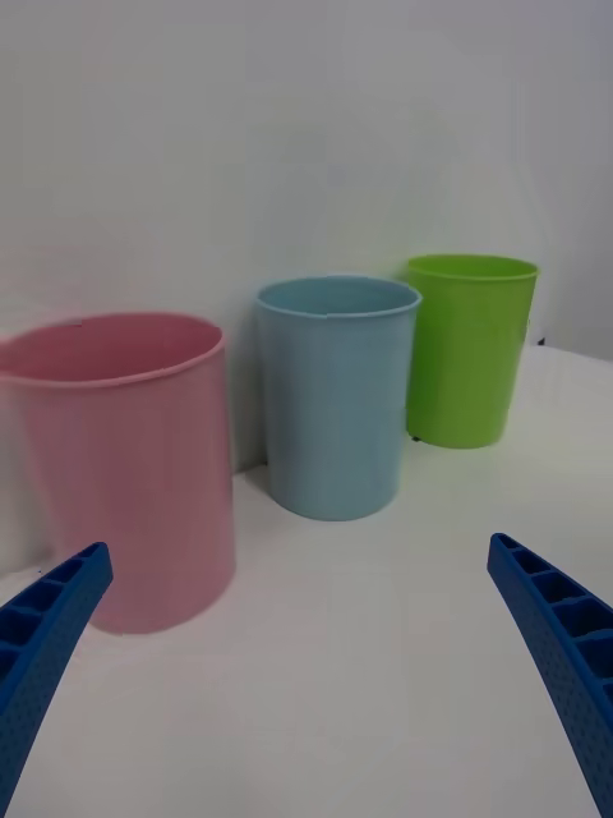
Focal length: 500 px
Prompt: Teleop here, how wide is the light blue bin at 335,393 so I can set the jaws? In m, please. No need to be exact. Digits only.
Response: 0.15

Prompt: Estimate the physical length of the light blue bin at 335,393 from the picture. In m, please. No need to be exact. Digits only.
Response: 0.27

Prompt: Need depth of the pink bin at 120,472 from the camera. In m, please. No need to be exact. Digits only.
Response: 0.34

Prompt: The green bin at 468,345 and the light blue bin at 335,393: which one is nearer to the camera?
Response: light blue bin

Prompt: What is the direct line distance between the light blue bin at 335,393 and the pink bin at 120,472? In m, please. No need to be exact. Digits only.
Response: 0.21

